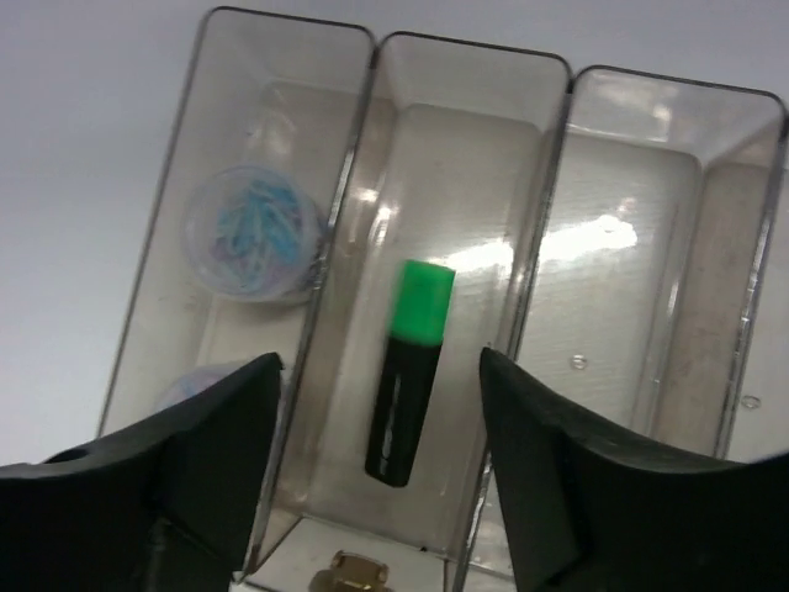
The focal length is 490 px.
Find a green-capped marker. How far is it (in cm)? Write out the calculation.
Location: (411, 370)
Opposite edges: (386, 484), (429, 263)
Size in the image = sqrt((429 - 386)^2 + (484 - 263)^2) = 225 px
Real size ≈ 10.1 cm
Distance from the camera = focal length * real size / size in the image = 490 * 10.1 / 225 = 22.0 cm
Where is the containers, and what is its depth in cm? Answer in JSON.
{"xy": [564, 78], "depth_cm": 19.1}
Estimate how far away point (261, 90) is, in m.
0.27
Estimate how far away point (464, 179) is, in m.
0.25
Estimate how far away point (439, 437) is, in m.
0.24
